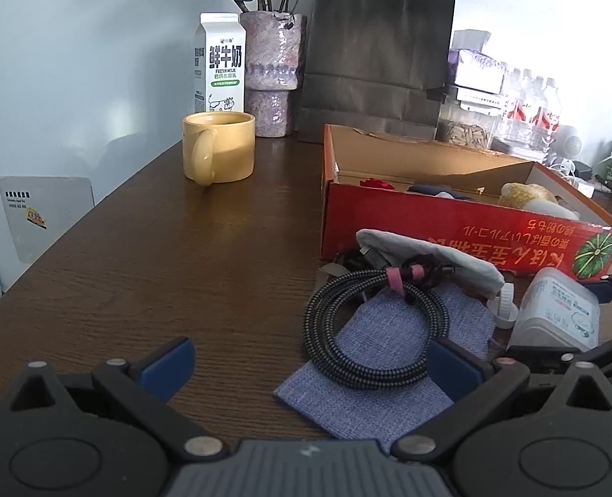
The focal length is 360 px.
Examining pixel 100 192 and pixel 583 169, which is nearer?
pixel 583 169

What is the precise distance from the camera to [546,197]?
36.8 centimetres

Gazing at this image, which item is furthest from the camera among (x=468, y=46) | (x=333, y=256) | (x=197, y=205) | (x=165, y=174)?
(x=468, y=46)

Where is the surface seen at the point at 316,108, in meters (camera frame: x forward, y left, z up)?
(0.630, -0.019, 0.254)

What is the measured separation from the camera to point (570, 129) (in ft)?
2.113

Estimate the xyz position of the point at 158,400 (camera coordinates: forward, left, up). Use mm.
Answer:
(73, 34, -34)

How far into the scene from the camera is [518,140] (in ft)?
2.193

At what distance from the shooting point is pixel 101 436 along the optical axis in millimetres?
55

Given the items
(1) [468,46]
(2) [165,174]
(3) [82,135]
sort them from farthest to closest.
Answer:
1. (3) [82,135]
2. (1) [468,46]
3. (2) [165,174]

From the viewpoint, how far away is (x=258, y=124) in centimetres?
65.0

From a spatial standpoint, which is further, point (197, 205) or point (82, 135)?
point (82, 135)

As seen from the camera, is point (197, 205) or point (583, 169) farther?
point (583, 169)

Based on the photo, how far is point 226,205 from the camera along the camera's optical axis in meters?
0.394

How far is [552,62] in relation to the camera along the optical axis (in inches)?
24.01

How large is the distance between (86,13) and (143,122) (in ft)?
1.113

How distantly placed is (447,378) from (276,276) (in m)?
0.191

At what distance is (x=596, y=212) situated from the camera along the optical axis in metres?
0.328

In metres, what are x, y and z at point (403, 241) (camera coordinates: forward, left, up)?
(0.246, -0.067, 0.005)

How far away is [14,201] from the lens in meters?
0.887

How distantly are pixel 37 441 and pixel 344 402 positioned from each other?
16.2cm

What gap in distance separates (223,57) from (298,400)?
549 millimetres

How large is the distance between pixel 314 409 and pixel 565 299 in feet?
0.616

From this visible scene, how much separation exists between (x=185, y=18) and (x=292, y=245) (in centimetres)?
63.1
